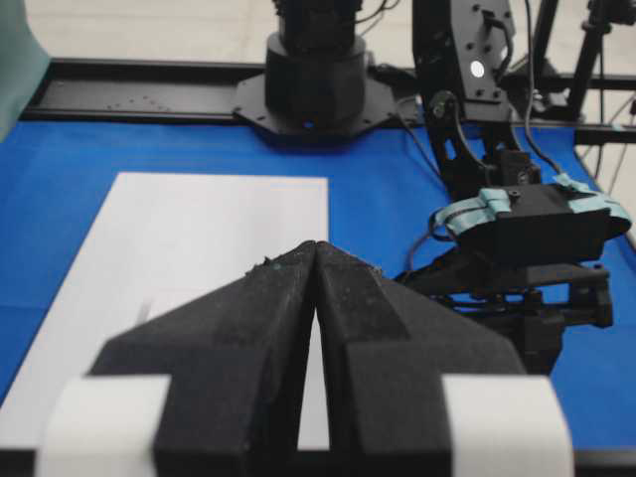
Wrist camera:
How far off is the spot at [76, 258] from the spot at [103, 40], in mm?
2268
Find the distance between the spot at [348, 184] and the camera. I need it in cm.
62.5
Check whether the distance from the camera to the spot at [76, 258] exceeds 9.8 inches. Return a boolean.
true
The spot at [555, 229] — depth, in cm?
29.2
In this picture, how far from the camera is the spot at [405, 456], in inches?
1.8
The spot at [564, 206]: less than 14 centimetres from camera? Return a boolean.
false
